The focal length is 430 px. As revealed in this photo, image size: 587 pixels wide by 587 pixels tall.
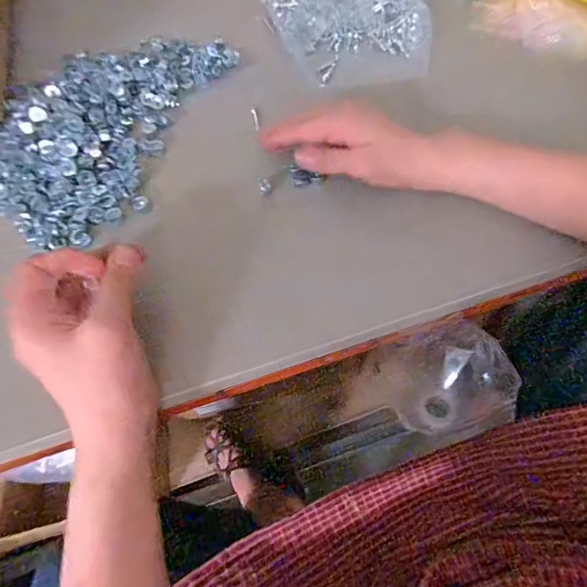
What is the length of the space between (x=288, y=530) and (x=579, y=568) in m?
0.27

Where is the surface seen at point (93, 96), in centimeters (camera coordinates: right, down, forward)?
(-20.5, -20.5, 45.3)

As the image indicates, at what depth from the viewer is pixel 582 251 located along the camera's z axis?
13.27 inches

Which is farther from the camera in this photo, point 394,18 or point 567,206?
point 394,18

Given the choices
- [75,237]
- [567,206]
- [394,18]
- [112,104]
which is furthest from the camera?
[394,18]

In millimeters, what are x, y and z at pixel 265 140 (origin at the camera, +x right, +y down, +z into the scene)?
(-25, -146, 404)

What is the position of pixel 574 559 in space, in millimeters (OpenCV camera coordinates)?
(243, 229, 365)

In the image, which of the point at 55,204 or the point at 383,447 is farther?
the point at 383,447

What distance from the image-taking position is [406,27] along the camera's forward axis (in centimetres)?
50.0

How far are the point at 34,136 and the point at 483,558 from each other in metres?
0.58

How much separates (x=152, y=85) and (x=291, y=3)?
0.656ft

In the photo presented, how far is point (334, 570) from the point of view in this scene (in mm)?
439

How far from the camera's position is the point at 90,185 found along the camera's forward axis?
16.07 inches

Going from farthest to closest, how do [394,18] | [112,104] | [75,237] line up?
1. [394,18]
2. [112,104]
3. [75,237]

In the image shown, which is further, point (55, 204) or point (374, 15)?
point (374, 15)

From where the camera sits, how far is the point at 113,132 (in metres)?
0.44

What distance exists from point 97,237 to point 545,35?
1.800 feet

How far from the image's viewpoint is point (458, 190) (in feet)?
1.20

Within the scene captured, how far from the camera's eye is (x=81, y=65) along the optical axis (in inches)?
19.22

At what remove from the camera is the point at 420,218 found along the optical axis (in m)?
0.39

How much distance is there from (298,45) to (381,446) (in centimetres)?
48.2

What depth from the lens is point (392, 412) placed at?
0.49m

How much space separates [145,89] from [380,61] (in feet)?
0.87
